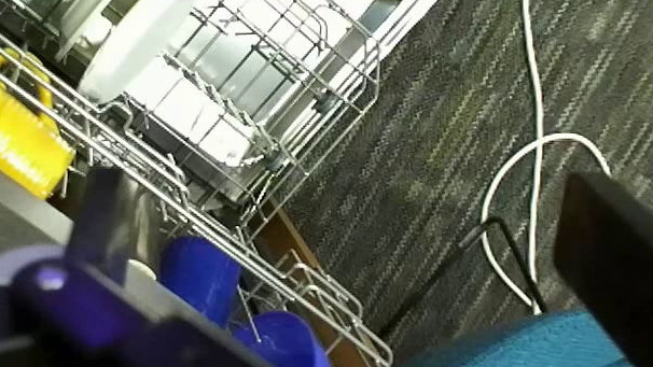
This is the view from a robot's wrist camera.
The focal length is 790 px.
Query: Need depth of point x=400, y=216 from the camera. (Unit: centimeters)
Result: I'd estimate 138.5 cm.
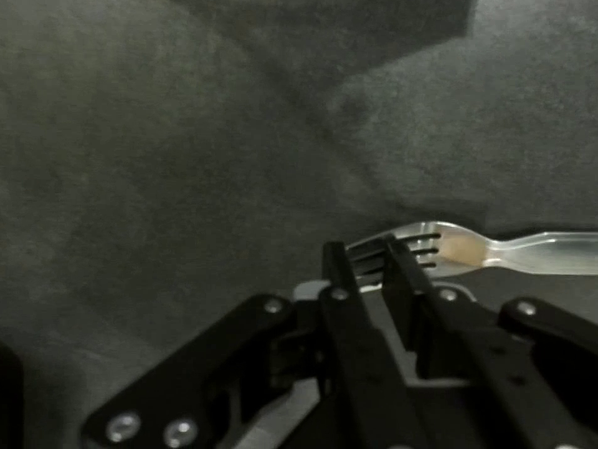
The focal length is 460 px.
Query: Need depth of point x=20, y=27 from the camera. (Unit: centimeters)
Result: I'd estimate 15.0 cm.
